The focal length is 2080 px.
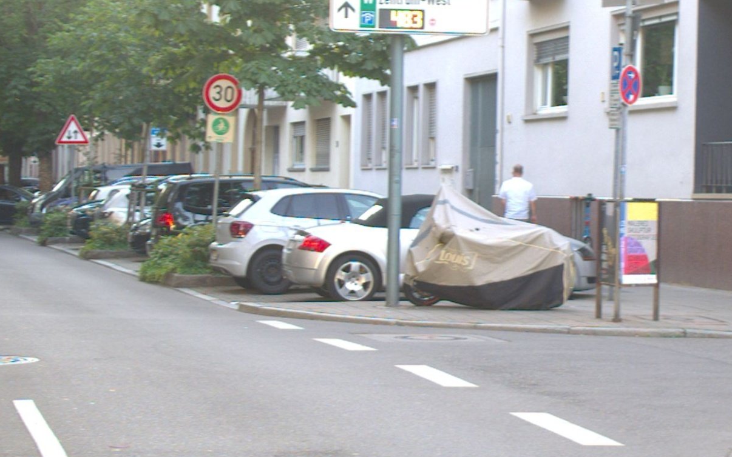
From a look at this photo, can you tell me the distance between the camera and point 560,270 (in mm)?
23270

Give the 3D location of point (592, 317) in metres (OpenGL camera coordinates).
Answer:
(2.43, -0.95, -22.28)

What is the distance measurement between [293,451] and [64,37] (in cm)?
5266

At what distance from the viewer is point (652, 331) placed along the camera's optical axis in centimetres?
2087

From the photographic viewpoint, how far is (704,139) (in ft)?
94.7

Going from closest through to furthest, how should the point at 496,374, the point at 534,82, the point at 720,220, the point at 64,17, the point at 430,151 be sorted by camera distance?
the point at 496,374 < the point at 720,220 < the point at 534,82 < the point at 430,151 < the point at 64,17

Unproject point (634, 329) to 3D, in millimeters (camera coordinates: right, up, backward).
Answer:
(2689, -1006, -20845)

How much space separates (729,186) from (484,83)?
40.3ft

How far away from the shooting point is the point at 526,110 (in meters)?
37.0

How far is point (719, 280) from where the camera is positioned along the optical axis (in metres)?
28.3

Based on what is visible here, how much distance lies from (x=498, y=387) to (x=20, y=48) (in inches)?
1993

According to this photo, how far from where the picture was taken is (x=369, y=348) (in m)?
17.9

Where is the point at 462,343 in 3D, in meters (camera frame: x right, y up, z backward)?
(0.89, -1.05, -19.24)

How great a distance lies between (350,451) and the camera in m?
11.5

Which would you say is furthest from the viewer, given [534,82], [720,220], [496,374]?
[534,82]

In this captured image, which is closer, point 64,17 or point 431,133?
point 431,133

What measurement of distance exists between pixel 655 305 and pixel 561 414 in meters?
11.4

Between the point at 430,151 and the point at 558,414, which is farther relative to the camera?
the point at 430,151

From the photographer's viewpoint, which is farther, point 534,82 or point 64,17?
point 64,17

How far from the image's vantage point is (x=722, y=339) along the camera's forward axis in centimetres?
2078

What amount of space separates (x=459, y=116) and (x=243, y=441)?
30.4 metres

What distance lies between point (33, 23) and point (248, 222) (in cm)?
3958

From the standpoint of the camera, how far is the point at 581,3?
34.1 m
